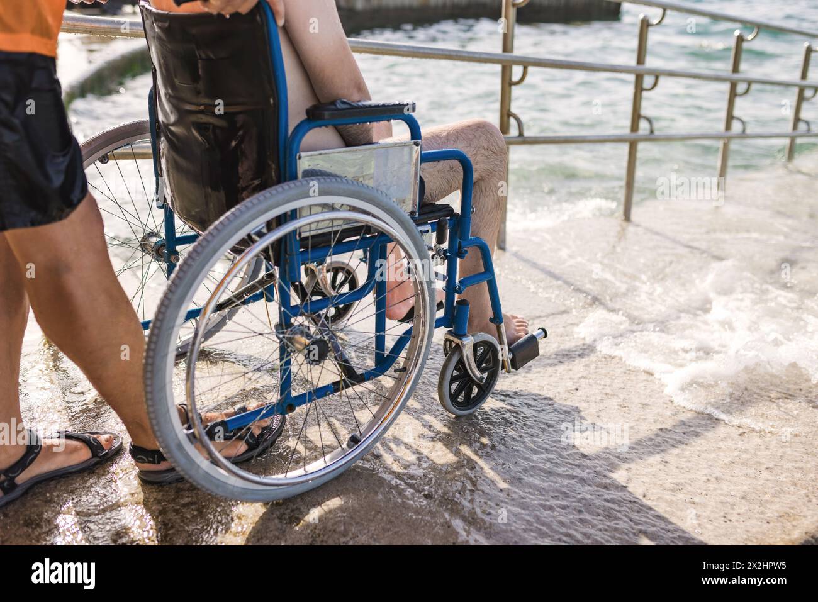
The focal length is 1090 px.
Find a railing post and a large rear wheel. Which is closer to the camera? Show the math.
Railing post: pixel (635, 117), depth ~ 380.9 cm
Large rear wheel: pixel (292, 337), depth ~ 189.0 cm
Comparison: 189.0 < 380.9
Answer: large rear wheel
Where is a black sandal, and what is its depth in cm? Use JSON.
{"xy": [212, 434], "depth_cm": 195.6}
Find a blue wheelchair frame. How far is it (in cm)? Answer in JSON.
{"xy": [362, 244], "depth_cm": 196.5}
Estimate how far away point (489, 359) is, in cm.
227.6
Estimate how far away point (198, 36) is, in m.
1.805
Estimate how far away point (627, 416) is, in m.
2.346
